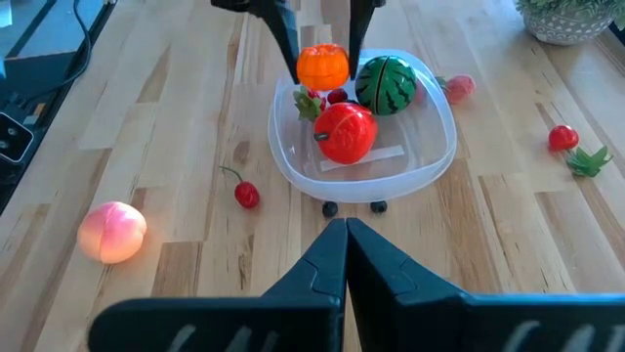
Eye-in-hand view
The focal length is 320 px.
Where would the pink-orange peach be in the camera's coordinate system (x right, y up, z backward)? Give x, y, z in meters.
-0.177, -0.047, -0.269
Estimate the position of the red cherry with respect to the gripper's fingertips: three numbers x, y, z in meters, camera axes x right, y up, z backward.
-0.080, 0.002, -0.196
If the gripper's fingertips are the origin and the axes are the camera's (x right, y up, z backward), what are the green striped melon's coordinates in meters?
0.059, 0.115, -0.220
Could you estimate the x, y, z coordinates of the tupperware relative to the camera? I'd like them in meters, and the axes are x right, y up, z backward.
0.115, 0.016, -0.329
